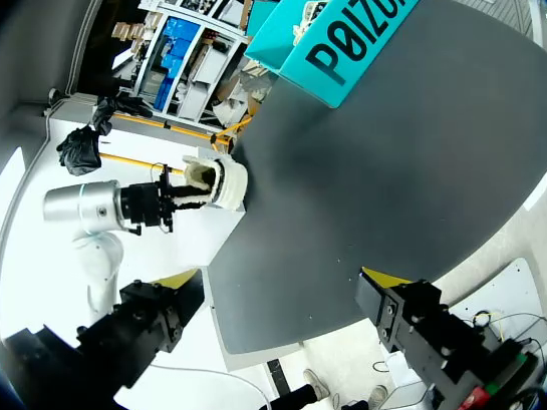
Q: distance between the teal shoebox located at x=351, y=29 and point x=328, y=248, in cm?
about 40.8 centimetres
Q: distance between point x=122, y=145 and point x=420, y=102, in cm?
about 249.8 centimetres
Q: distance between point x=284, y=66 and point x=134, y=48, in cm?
about 241.2 centimetres
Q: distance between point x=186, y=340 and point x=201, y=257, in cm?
about 96.1 centimetres
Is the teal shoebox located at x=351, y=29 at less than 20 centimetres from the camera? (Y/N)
N
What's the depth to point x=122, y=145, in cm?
about 181.7 centimetres
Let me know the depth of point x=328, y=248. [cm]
about 37.0 centimetres
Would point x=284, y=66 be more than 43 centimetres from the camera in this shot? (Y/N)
N
